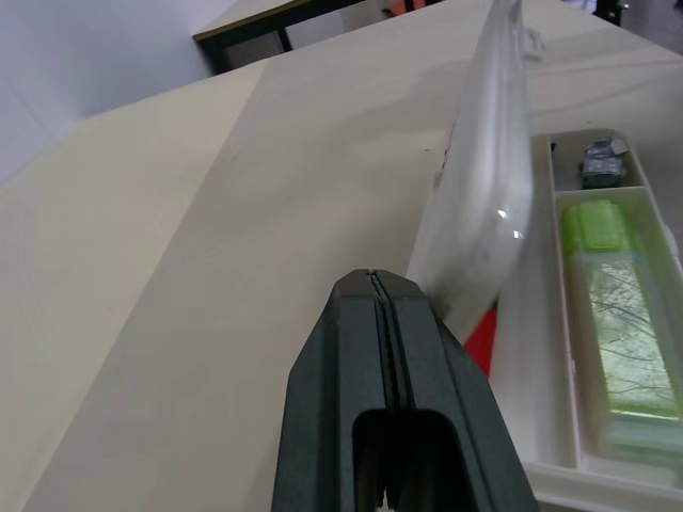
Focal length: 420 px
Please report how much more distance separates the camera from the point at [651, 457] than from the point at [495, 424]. around 6.1 centimeters
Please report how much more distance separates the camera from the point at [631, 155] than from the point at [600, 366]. around 7.9 centimeters
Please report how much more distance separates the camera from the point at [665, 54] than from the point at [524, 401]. around 17.1 centimeters
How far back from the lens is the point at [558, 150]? around 24.2 centimeters
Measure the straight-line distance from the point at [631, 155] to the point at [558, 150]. around 3.8 centimeters
